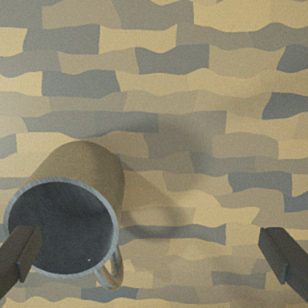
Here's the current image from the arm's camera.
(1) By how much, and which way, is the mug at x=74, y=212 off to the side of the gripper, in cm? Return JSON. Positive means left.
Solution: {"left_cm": 5.9}
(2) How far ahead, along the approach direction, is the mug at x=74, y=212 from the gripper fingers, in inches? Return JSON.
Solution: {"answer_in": 4.8}
